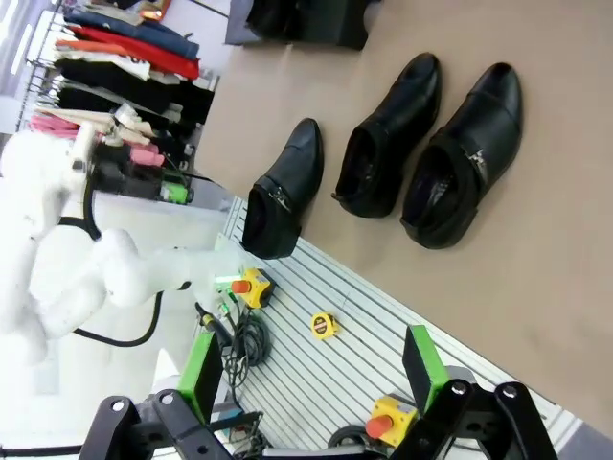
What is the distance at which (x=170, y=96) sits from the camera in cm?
166.4

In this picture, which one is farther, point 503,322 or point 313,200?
point 313,200

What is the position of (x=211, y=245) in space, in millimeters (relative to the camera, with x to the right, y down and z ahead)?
(-623, 67, 2205)

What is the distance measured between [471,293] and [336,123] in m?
0.383

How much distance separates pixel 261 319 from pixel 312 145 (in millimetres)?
523

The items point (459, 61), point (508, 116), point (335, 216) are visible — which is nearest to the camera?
point (508, 116)

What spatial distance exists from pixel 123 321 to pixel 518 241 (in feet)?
7.022

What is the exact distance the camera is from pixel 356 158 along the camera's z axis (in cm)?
48.0

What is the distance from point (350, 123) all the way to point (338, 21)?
0.626 ft

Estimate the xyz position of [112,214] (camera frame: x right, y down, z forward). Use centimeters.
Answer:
(-105.2, -11.5, 168.2)

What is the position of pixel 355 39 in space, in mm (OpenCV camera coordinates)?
(89, -358, 566)

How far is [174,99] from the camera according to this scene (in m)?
1.690

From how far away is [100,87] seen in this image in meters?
1.402

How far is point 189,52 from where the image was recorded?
5.231 ft

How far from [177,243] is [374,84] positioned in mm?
1751

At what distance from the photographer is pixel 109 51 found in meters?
1.321

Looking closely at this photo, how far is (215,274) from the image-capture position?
92.7 cm

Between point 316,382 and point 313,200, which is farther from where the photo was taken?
point 316,382

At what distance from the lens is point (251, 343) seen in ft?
3.023

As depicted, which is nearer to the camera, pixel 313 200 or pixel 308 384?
pixel 313 200

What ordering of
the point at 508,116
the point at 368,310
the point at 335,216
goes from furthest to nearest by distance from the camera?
the point at 368,310, the point at 335,216, the point at 508,116

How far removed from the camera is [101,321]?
1.804 meters

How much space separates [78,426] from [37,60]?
290.7 cm
